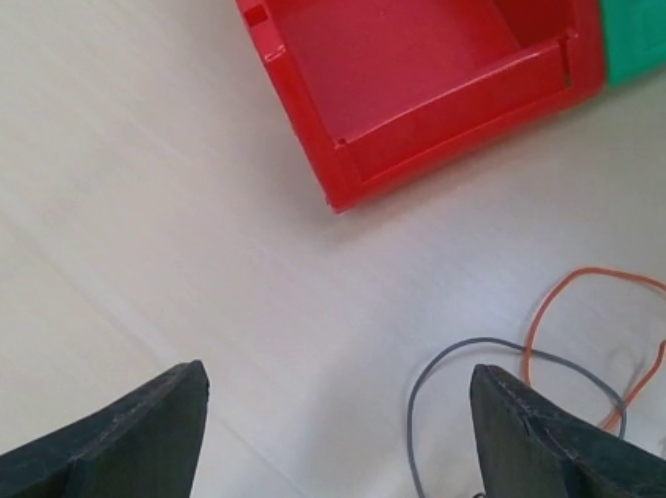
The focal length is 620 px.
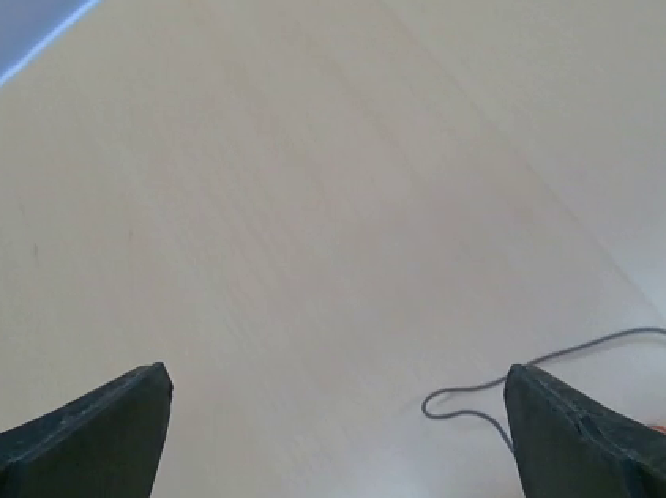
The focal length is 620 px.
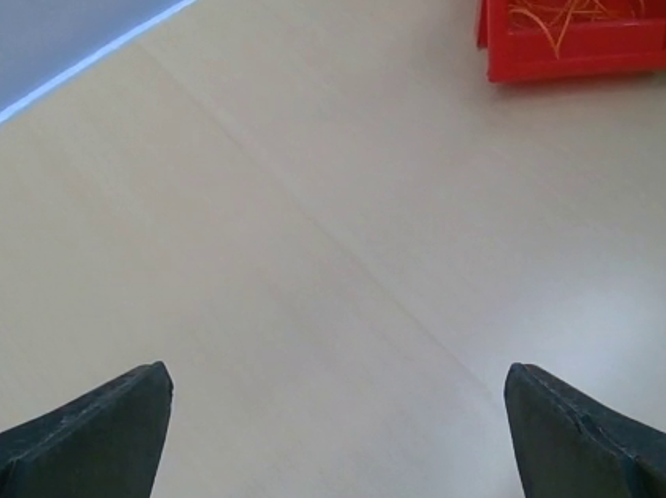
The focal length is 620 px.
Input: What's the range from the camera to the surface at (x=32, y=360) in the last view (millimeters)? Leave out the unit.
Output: 358
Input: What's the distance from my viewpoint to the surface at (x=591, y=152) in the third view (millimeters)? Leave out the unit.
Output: 380
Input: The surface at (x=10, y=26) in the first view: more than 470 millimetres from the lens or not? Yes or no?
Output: No
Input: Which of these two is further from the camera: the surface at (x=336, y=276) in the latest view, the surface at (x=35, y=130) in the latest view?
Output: surface at (x=35, y=130) in the latest view
